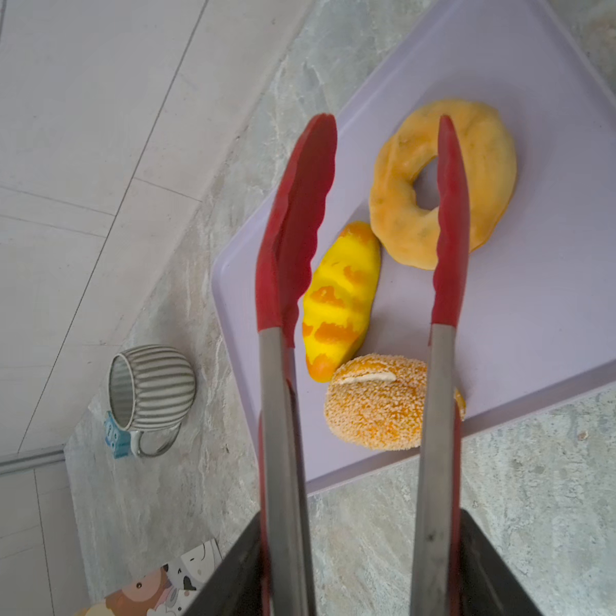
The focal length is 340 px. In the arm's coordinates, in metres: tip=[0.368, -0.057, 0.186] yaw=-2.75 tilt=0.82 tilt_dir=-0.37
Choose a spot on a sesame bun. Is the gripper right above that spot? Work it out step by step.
Sesame bun: at (376, 406)
Where the gripper would land: (355, 530)
Gap right in the image ≈ -0.070 m (as if seen from straight overhead; perspective puts the point's pixel right of the landing spot)
Gap up in the image ≈ 0.013 m
Image right, in the arm's axes = (cos(yaw), sin(yaw)) = (cos(-2.75), sin(-2.75)) = (-0.924, -0.382)
Image up, in the arm's axes = (-sin(yaw), cos(yaw)) = (0.382, -0.924)
Move = gap right · image right + gap up · image up = -0.070 · (-0.924, -0.382) + 0.013 · (0.382, -0.924) = (0.070, 0.015) m
Target = tip + move = (0.368, -0.057) + (0.070, 0.015) = (0.438, -0.042) m
Length of the move = √(0.070² + 0.015²) = 0.072 m
Lined up (within 0.02 m)? 0.072 ≥ 0.02, so no
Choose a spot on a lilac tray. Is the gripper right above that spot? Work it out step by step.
Lilac tray: at (578, 277)
Where the gripper would land: (355, 530)
Gap right in the image ≈ 0.041 m
Gap up in the image ≈ 0.086 m
Image right, in the arm's axes = (cos(yaw), sin(yaw)) = (cos(-2.75), sin(-2.75)) = (-0.924, -0.382)
Image up, in the arm's axes = (-sin(yaw), cos(yaw)) = (0.382, -0.924)
Move = gap right · image right + gap up · image up = 0.041 · (-0.924, -0.382) + 0.086 · (0.382, -0.924) = (-0.005, -0.095) m
Target = tip + move = (0.368, -0.057) + (-0.005, -0.095) = (0.363, -0.152) m
Length of the move = √((-0.005)² + (-0.095)²) = 0.095 m
Lined up (within 0.02 m)? 0.095 ≥ 0.02, so no
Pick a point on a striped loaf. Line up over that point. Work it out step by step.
Striped loaf: at (343, 298)
Where the gripper would land: (355, 530)
Gap right in the image ≈ -0.112 m
Gap up in the image ≈ 0.085 m
Image right, in the arm's axes = (cos(yaw), sin(yaw)) = (cos(-2.75), sin(-2.75)) = (-0.924, -0.382)
Image up, in the arm's axes = (-sin(yaw), cos(yaw)) = (0.382, -0.924)
Move = gap right · image right + gap up · image up = -0.112 · (-0.924, -0.382) + 0.085 · (0.382, -0.924) = (0.136, -0.036) m
Target = tip + move = (0.368, -0.057) + (0.136, -0.036) = (0.504, -0.093) m
Length of the move = √(0.136² + (-0.036)²) = 0.141 m
Lined up already (within 0.02 m)? 0.141 ≥ 0.02, so no
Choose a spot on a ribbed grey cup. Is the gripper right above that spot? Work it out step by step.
Ribbed grey cup: at (152, 386)
Where the gripper would land: (355, 530)
Gap right in the image ≈ -0.374 m
Gap up in the image ≈ 0.012 m
Image right, in the arm's axes = (cos(yaw), sin(yaw)) = (cos(-2.75), sin(-2.75)) = (-0.924, -0.382)
Image up, in the arm's axes = (-sin(yaw), cos(yaw)) = (0.382, -0.924)
Move = gap right · image right + gap up · image up = -0.374 · (-0.924, -0.382) + 0.012 · (0.382, -0.924) = (0.350, 0.132) m
Target = tip + move = (0.368, -0.057) + (0.350, 0.132) = (0.718, 0.075) m
Length of the move = √(0.350² + 0.132²) = 0.374 m
Lined up (within 0.02 m)? 0.374 ≥ 0.02, so no
